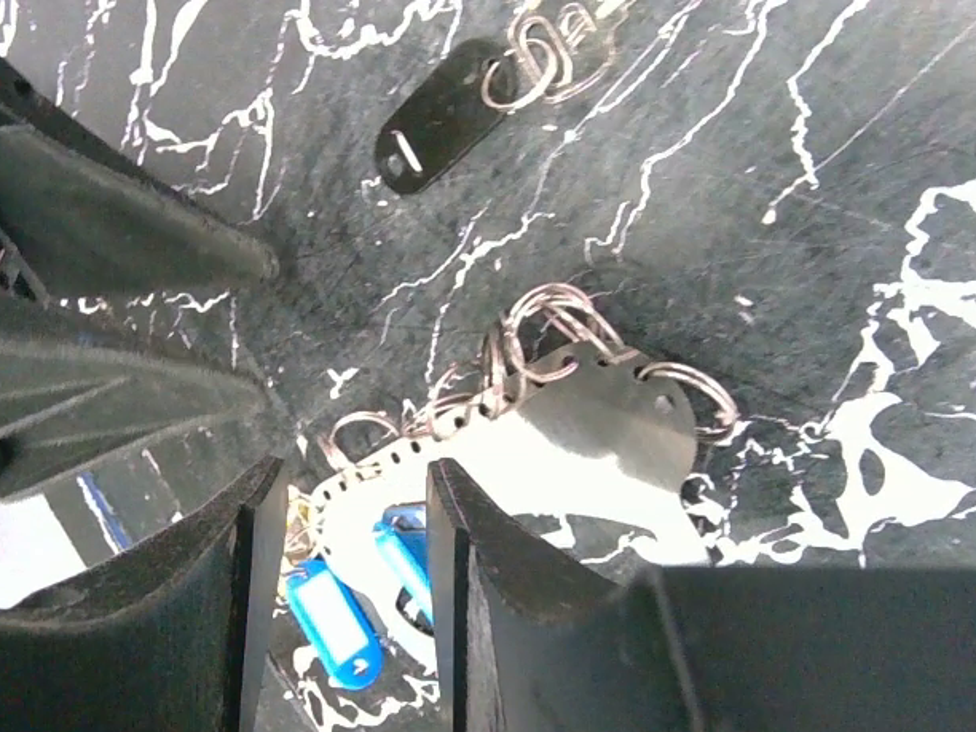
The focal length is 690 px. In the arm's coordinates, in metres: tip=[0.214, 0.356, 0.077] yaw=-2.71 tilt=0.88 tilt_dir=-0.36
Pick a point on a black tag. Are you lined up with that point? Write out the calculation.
Black tag: at (436, 126)
Spot straight below the gripper: (484, 411)
Offset right in the image ~ -0.019 m
Offset up in the image ~ 0.074 m
Image right, in the arm's axes = (cos(yaw), sin(yaw)) = (cos(-2.71), sin(-2.71)) = (-0.908, -0.418)
Image up, in the arm's axes = (-sin(yaw), cos(yaw)) = (0.418, -0.908)
Move = offset right * image right + offset up * image up = -0.019 * (-0.908, -0.418) + 0.074 * (0.418, -0.908) = (0.048, -0.059) m
Goal = tip + move = (0.214, 0.356) + (0.048, -0.059) = (0.262, 0.297) m
Distance to move = sqrt(0.048**2 + (-0.059)**2) = 0.076 m
Lined up (within 0.02 m)? 0.076 >= 0.02, so no
